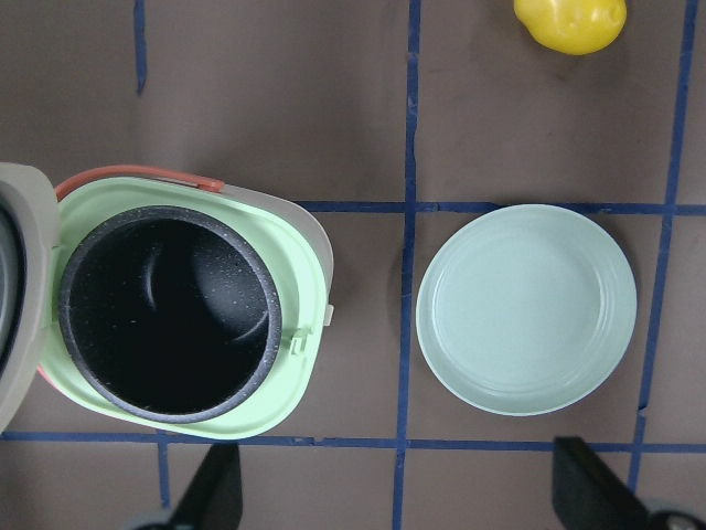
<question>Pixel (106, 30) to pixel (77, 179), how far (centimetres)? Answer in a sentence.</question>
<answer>The distance is about 19.5cm.</answer>
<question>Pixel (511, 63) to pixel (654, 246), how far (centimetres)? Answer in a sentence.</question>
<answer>The distance is about 21.5cm.</answer>
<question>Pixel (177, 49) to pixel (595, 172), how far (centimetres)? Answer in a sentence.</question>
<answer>The distance is about 39.3cm.</answer>
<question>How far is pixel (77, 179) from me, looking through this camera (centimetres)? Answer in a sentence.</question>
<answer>I'd say 33.7cm.</answer>
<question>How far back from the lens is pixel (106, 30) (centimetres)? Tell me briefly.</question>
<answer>Around 45.3cm.</answer>
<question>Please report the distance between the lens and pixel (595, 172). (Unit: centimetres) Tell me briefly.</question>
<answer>46.4cm from the camera.</answer>
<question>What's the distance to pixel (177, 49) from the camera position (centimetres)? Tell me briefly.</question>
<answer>Somewhere near 45.5cm.</answer>
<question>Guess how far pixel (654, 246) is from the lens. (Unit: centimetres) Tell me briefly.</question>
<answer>Maybe 47.4cm.</answer>
